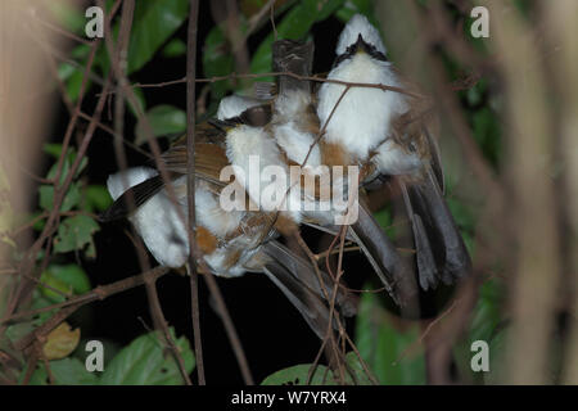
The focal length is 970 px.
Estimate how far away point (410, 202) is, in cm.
100.1
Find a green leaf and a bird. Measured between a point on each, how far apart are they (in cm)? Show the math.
Green leaf: pixel (319, 374), depth ≈ 94.5 cm
Bird: pixel (389, 153), depth ≈ 96.7 cm
Offset in the image plane ≈ 22.7 cm
Depth offset = 96.7 - 94.5 = 2.2 cm
Straight-line distance = sqrt(offset in the image plane^2 + depth offset^2) = sqrt(22.7^2 + 2.2^2) = 22.8 cm
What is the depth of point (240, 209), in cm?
101.2
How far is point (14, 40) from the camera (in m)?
0.917
